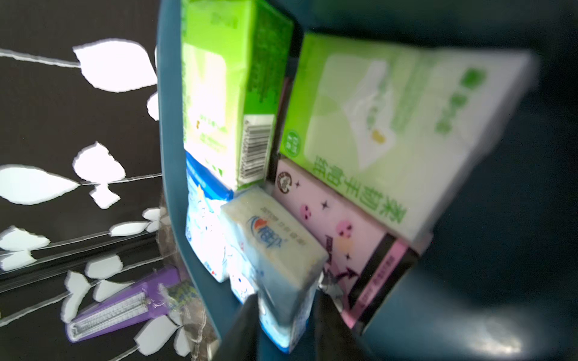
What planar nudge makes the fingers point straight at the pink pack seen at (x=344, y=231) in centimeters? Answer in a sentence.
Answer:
Go 2.3 cm right and 3.5 cm up.
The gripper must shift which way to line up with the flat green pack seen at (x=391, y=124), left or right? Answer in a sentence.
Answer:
The answer is right.
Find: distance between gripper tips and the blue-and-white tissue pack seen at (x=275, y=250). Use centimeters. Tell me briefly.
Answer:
Estimated at 2.7 cm.
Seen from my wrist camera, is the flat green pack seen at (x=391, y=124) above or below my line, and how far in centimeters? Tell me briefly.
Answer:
Approximately 7.5 cm up.
